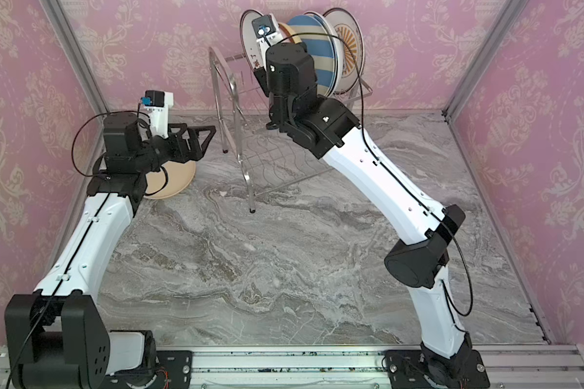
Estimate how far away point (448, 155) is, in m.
1.122
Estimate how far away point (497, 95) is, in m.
1.042
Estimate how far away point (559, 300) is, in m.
0.818
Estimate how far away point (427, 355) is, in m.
0.677
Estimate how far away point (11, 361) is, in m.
0.417
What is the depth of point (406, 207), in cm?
50.2
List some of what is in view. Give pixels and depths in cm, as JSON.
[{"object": "cream plate", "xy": [166, 181], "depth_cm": 73.5}, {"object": "aluminium base rail", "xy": [358, 386], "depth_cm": 73.8}]
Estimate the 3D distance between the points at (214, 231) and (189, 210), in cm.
9.8
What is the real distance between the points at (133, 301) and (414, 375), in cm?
63.4
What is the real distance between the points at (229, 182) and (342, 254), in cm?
37.1
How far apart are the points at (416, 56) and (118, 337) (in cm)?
104.8
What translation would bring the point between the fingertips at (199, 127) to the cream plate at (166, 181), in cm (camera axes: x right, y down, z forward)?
-5.6, 11.4, -6.6
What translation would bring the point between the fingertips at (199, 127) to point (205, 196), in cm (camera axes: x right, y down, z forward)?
-2.0, 18.5, 23.4
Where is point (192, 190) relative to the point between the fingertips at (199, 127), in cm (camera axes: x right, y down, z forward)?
-5.7, 17.0, 23.9
